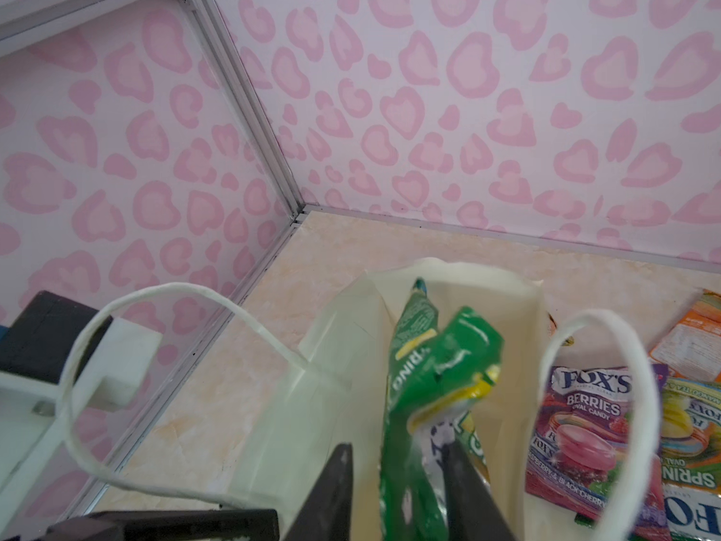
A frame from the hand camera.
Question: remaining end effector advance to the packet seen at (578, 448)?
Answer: Approx. 6.1 in.

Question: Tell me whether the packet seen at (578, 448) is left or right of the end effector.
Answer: Right.

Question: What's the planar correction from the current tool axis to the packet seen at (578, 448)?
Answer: Right by 7.2 in / down by 7.8 in.

